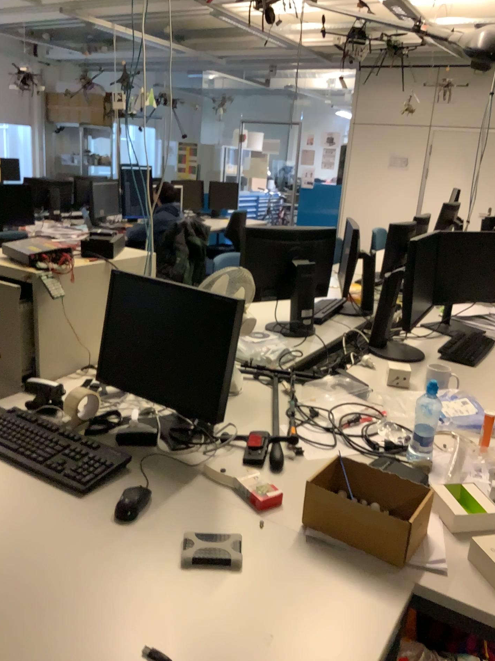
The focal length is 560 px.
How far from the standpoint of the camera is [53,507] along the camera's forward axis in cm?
124

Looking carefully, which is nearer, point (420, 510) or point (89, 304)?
point (420, 510)

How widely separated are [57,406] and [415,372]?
1.37 m

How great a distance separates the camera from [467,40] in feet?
7.77

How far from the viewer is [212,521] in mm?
1240

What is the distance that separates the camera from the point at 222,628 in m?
0.96

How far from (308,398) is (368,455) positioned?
392 millimetres

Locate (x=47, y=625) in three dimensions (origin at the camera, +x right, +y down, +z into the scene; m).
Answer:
(-0.33, 0.49, 0.94)

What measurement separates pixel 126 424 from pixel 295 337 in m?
1.03

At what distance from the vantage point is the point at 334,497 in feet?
3.95

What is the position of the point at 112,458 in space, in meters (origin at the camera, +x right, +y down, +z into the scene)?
(-0.34, 0.33, 1.43)

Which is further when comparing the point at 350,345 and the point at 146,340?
the point at 350,345

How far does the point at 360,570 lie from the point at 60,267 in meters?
1.33

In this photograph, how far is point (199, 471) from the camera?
1430mm

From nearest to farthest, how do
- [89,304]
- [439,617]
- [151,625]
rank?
[151,625] < [439,617] < [89,304]

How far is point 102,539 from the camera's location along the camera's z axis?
115 cm

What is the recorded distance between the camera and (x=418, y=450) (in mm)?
1594

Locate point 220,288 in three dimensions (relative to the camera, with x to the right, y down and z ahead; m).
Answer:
(-0.09, -0.13, 1.76)

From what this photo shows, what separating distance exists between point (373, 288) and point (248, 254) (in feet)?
2.90

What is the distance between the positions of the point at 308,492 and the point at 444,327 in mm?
1805

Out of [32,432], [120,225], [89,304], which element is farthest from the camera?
[120,225]

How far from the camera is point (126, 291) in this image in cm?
161

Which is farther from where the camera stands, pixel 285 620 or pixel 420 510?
pixel 420 510
